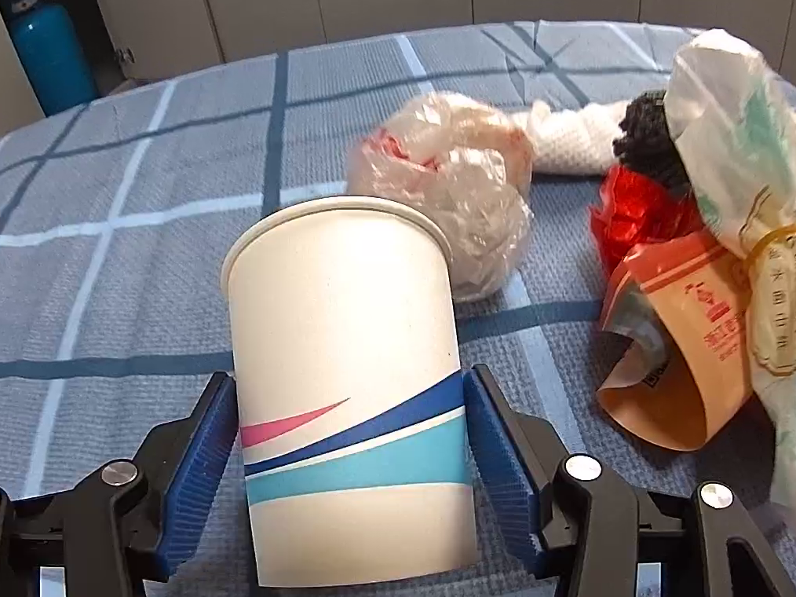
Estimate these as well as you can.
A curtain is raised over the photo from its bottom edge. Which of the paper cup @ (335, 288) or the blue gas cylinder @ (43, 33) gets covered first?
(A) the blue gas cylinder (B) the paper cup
(B) the paper cup
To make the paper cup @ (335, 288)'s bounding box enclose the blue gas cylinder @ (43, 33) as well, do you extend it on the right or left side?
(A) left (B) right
(A) left
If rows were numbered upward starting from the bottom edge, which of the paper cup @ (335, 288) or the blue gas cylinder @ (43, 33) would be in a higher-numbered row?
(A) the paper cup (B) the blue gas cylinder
(B) the blue gas cylinder
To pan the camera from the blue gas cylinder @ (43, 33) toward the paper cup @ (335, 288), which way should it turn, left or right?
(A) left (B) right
(B) right
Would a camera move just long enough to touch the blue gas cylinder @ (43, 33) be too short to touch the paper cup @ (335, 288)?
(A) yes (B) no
(B) no
